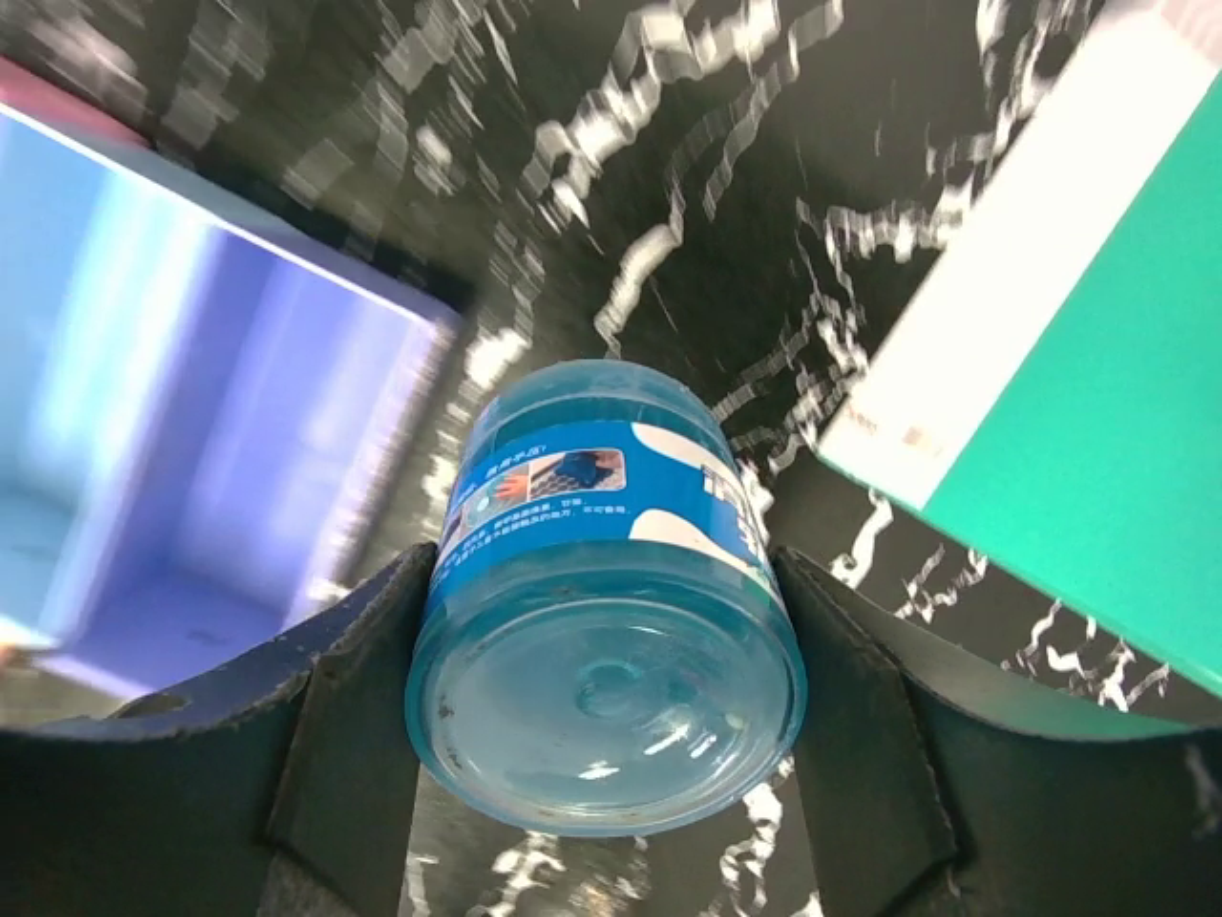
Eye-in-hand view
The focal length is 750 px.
(1) In the real world, how wide is the blue bottle at [608, 679], in cm? Format: JSON
Solution: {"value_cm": 5.7}
(2) How long is the blue bottle at [608, 679] in actual size, in cm? Format: JSON
Solution: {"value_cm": 9.0}
